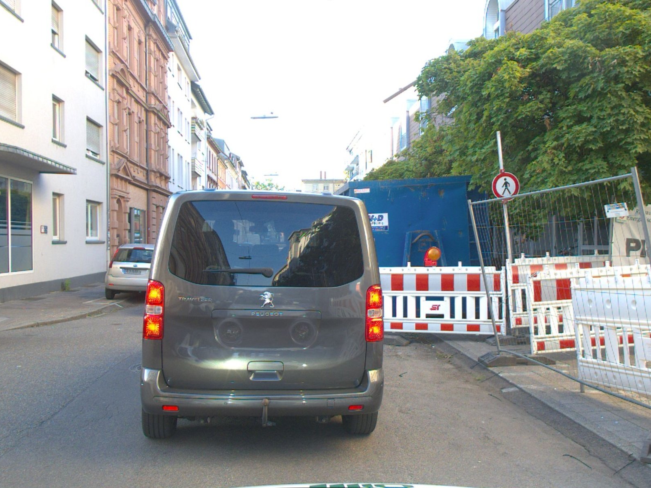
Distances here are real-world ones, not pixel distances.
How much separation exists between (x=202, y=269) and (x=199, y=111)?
2080 inches

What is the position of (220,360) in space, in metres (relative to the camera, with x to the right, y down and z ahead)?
(-0.74, 0.78, 4.63)

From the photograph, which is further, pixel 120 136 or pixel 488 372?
pixel 120 136

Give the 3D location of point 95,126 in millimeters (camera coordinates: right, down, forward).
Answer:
(-8612, -4197, 24570)

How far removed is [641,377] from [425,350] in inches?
165

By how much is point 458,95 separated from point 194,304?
8606mm

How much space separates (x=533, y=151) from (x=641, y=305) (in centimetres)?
571

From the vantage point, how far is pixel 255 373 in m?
4.62

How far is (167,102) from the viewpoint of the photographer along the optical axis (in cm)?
3737

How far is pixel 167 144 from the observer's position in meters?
36.9

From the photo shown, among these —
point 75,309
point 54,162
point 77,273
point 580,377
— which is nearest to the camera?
point 580,377

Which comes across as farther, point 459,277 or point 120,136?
point 120,136

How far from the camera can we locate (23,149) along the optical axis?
1740 centimetres

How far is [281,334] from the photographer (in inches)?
185

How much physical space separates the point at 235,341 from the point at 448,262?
771 centimetres

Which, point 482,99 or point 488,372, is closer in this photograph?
point 488,372

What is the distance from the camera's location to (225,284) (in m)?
4.66

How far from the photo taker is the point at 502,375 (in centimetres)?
752

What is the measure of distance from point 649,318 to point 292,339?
10.5 feet

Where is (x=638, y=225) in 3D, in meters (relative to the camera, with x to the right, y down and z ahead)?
(4.64, -0.26, 9.73)

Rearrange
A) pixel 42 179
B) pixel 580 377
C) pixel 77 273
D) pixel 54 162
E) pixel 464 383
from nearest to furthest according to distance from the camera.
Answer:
pixel 580 377
pixel 464 383
pixel 54 162
pixel 42 179
pixel 77 273

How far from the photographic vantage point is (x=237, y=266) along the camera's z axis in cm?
472

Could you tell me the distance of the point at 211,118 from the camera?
59.3 m
